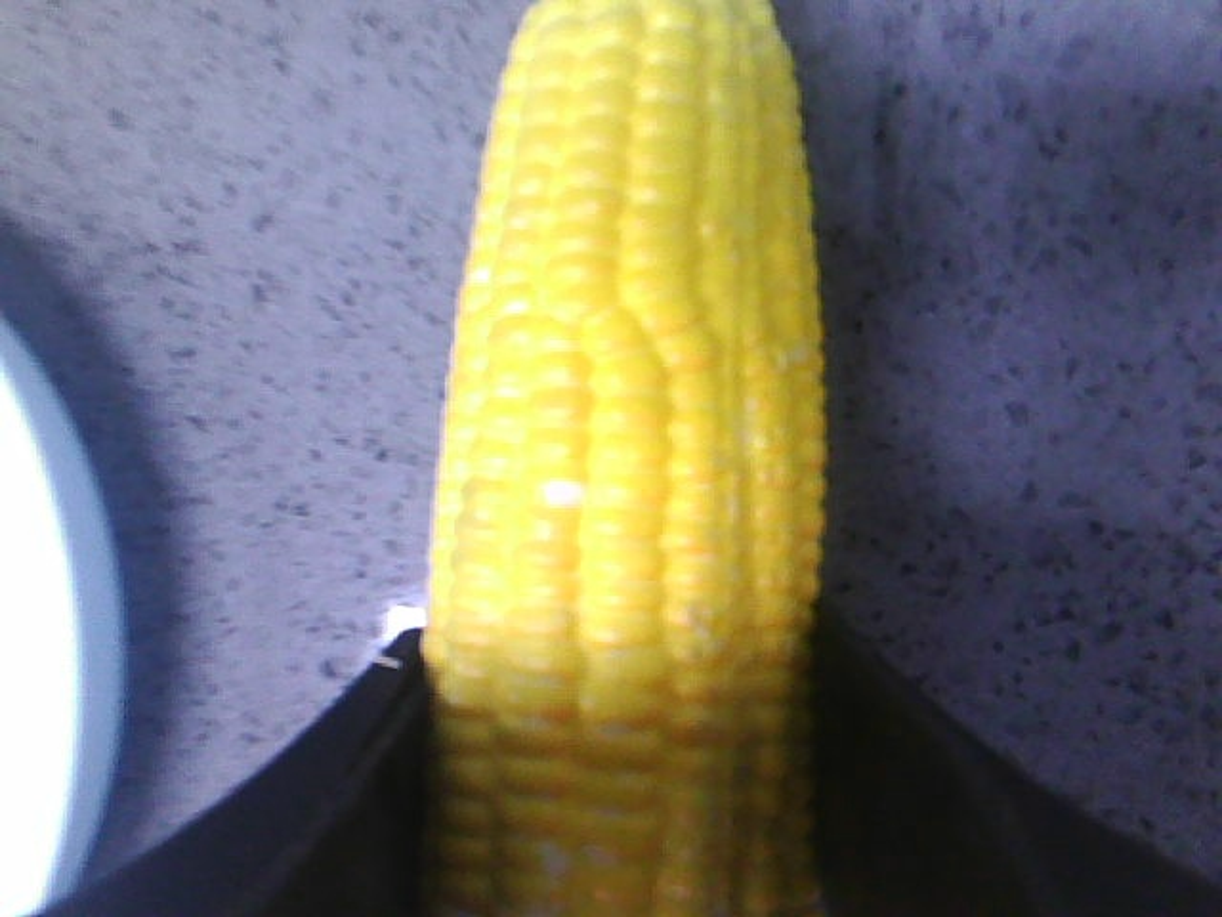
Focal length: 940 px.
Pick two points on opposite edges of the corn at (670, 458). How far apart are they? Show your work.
Actual span: about 4.3 cm
Edges: (442, 456), (824, 461)
Span in pixels = sqrt((824 - 442)^2 + (461 - 456)^2) = 382 px
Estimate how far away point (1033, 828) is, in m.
0.070
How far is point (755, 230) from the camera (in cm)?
10.3
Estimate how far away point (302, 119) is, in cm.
16.8
